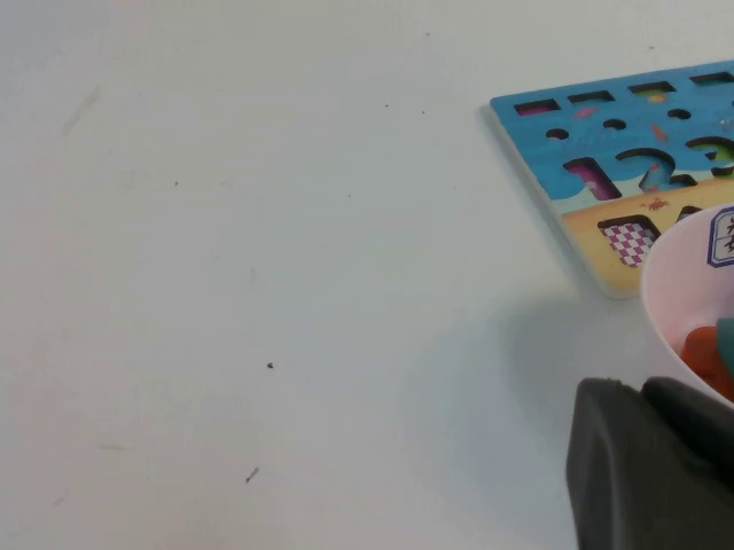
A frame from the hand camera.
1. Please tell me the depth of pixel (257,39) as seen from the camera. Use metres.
Looks like 0.530 metres.
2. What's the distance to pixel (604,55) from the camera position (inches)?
It's 18.2 inches away.
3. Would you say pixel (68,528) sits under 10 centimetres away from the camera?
No
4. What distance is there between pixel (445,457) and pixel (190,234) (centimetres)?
approx 17.8 centimetres
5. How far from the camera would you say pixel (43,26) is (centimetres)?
58.5 centimetres.
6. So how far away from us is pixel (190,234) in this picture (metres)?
Roughly 0.344 metres.
